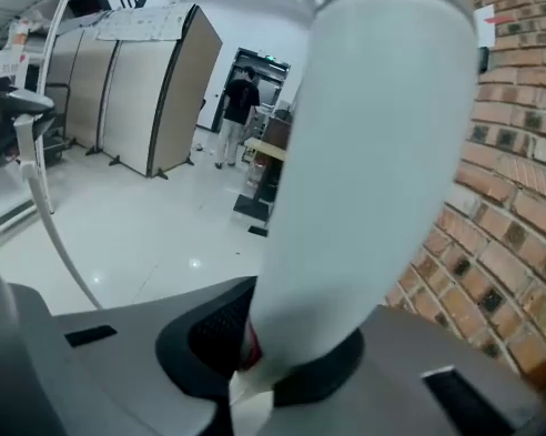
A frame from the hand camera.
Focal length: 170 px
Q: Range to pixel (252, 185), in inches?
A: 84.0 in
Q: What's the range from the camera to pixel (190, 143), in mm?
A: 2127 mm
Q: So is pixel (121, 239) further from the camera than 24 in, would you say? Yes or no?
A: Yes
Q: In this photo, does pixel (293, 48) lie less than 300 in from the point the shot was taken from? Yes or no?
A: Yes
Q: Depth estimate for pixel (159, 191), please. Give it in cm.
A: 143.9 cm
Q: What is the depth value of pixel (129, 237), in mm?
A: 906 mm
